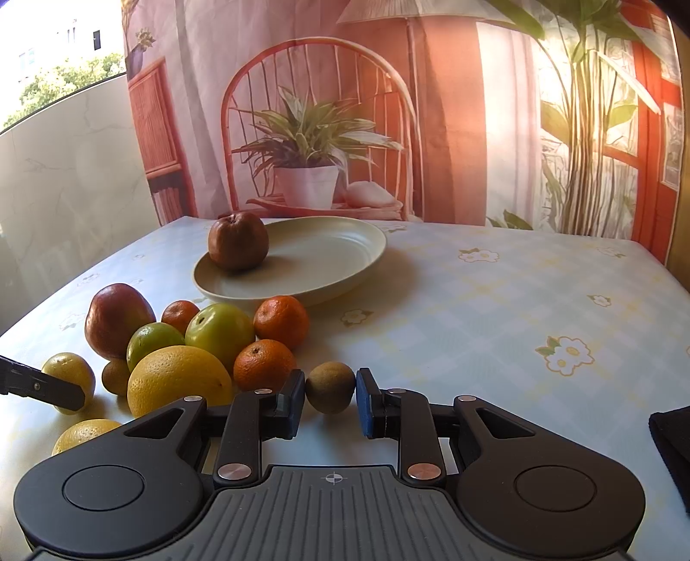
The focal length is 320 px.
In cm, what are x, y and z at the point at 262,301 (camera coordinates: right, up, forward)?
(-5.1, 0.0, 23.5)

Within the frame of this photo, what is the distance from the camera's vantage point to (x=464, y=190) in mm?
480

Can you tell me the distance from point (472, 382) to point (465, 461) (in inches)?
4.51

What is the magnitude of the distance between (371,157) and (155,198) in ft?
2.05

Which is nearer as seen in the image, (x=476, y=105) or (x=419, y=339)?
(x=419, y=339)

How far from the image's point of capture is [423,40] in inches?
14.10

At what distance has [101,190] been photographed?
834 millimetres

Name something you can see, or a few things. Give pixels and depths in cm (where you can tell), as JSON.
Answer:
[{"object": "small brown kiwi", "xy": [330, 392], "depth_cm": 13.4}, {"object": "dark cloth", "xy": [672, 449]}, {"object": "cream plate", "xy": [327, 255], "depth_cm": 34.1}]

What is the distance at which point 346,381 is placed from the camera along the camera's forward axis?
13.6 centimetres

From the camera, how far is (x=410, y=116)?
1.442 feet

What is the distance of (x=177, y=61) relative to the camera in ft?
1.68

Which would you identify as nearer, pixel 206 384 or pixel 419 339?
pixel 206 384

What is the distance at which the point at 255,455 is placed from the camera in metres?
0.06

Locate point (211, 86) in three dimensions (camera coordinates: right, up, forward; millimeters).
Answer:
(-250, 449, 531)

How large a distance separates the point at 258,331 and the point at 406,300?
0.400 ft

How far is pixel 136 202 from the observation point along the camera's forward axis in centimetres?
91.8

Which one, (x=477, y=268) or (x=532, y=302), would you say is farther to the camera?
(x=477, y=268)

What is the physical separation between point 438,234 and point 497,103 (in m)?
0.25
